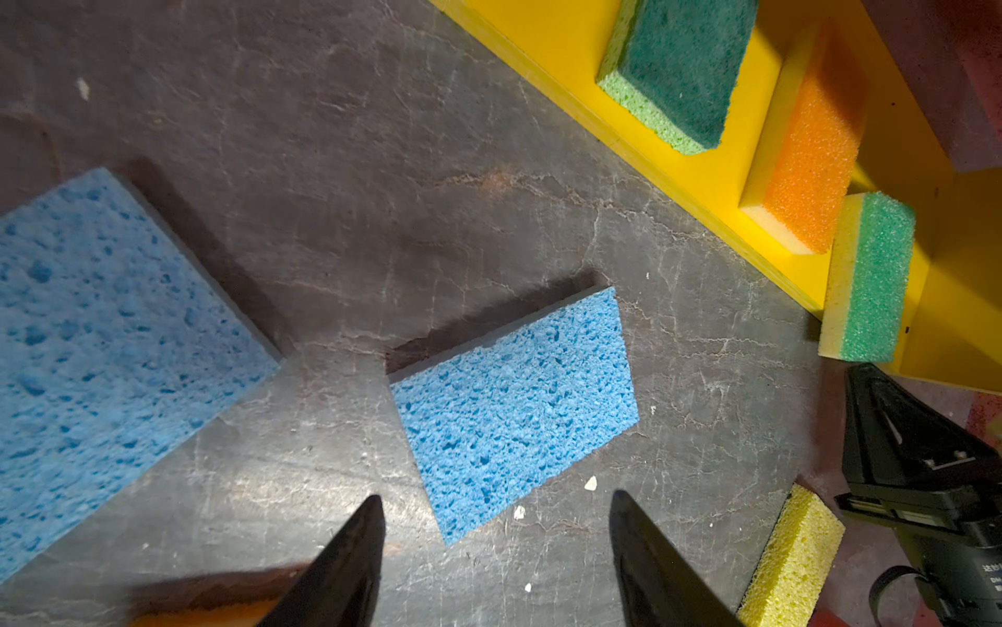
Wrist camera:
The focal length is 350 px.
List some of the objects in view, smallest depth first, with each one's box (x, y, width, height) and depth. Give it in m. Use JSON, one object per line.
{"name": "blue sponge", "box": [391, 288, 248, 256], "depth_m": 0.161}
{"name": "green sponge", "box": [597, 0, 161, 155], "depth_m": 0.167}
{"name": "orange sponge", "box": [741, 19, 127, 235], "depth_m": 0.215}
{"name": "green sponge", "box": [819, 192, 96, 170], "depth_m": 0.260}
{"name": "yellow sponge", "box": [737, 485, 107, 142], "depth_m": 0.281}

